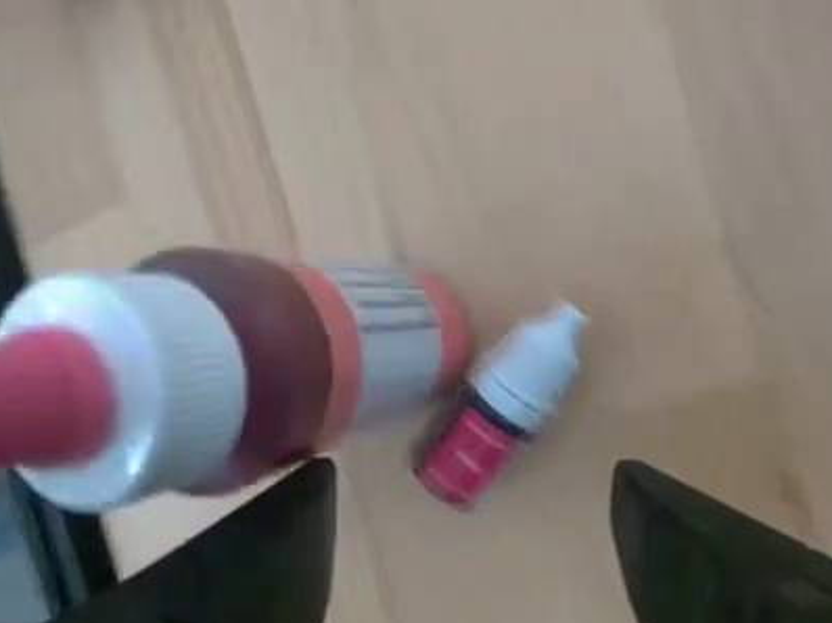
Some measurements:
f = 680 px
In the real world, how long is the tiny red-labelled bottle seen at <504, 404>? Use a full sentence.
At its longest, the tiny red-labelled bottle seen at <504, 404> measures roughly 5.0 centimeters.

Looking at the picture, what's the actual width of the tiny red-labelled bottle seen at <504, 404>? Use a full sentence.
For the tiny red-labelled bottle seen at <504, 404>, the width is 1.7 centimeters.

what is distance of the tiny red-labelled bottle seen at <504, 404> to the camera
Use a full sentence.
The range from the camera to the tiny red-labelled bottle seen at <504, 404> is 13.9 centimeters.

